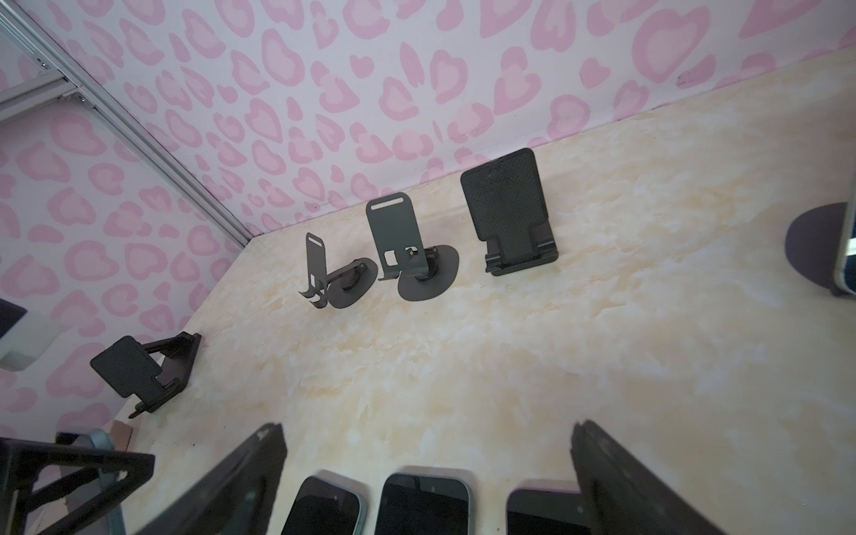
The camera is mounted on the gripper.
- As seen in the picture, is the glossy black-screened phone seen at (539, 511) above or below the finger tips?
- below
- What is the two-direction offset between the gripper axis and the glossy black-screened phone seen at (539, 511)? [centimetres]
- right 7 cm, down 11 cm
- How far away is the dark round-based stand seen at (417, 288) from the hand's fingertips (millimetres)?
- approximately 270 mm
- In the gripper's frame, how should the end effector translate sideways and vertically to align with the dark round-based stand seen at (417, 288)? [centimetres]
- left 1 cm, down 10 cm
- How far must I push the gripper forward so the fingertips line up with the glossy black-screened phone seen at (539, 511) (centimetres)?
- approximately 4 cm
